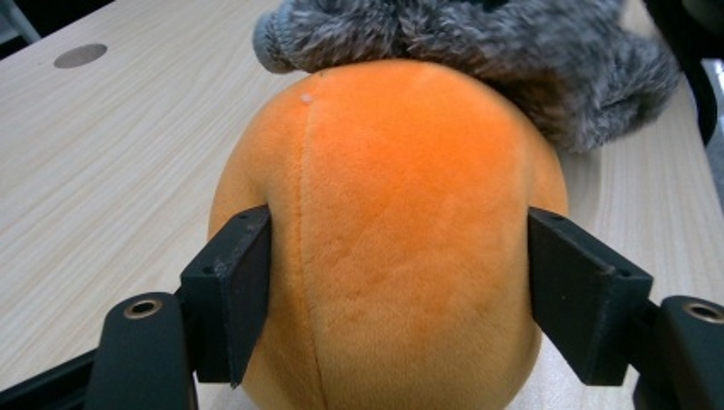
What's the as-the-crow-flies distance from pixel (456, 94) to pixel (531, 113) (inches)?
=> 2.1 in
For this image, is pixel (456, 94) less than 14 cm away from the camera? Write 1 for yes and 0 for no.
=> 1
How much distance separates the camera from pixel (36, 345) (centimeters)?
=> 17.0 cm
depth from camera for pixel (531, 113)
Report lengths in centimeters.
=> 13.0 cm
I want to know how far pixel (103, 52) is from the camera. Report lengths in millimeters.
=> 370 mm
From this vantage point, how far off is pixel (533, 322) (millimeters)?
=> 88 mm
